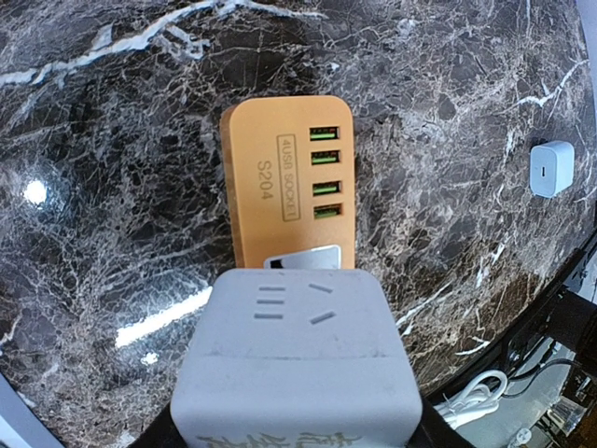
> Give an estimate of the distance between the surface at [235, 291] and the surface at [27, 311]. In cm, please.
13cm
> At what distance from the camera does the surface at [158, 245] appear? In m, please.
0.14m
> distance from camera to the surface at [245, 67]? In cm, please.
13cm
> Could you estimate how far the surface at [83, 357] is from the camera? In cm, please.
14cm
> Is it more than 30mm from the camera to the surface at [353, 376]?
yes
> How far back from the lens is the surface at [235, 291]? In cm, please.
9cm
